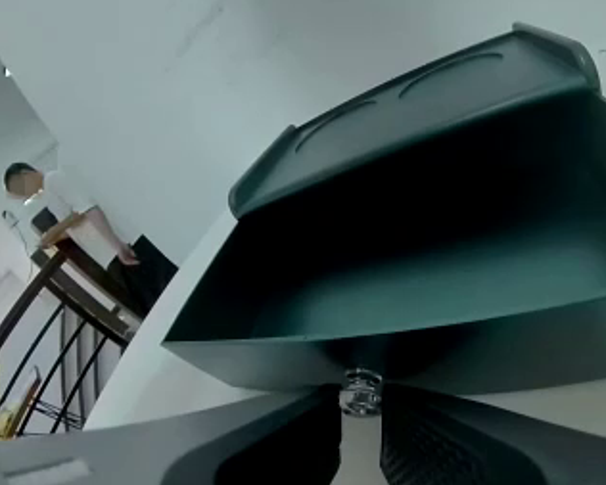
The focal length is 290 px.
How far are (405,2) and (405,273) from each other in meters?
0.368

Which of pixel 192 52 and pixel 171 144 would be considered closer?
pixel 192 52

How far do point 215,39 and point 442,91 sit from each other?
442 millimetres

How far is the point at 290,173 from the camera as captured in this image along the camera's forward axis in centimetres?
21.1

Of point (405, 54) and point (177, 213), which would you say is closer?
point (405, 54)

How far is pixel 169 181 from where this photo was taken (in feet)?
2.438

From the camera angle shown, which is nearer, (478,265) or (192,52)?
(478,265)

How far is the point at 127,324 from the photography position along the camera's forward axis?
261.6cm

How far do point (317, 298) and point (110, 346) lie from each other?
319.3 centimetres

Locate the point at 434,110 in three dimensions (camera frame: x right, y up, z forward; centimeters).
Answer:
(7.3, 7.8, 14.7)

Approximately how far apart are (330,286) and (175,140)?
1.940ft

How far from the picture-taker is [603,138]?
8.6 centimetres

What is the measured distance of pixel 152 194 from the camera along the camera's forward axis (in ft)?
2.681

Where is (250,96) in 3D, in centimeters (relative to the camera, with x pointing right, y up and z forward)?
(-10.0, 25.8, 49.5)

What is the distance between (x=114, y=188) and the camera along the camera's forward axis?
2.881 feet

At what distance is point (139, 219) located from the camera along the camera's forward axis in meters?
0.946

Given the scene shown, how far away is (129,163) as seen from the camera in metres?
0.760
